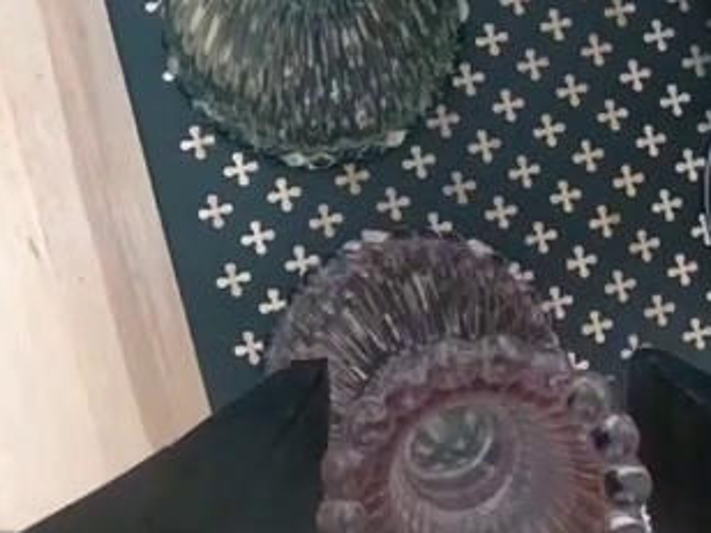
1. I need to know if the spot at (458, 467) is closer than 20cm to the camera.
yes
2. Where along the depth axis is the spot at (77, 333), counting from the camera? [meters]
around 0.313m
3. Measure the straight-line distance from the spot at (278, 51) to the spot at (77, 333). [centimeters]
around 20.8cm
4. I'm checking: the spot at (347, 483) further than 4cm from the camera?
yes
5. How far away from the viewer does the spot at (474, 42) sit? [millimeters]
around 174mm
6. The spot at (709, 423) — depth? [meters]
around 0.080m
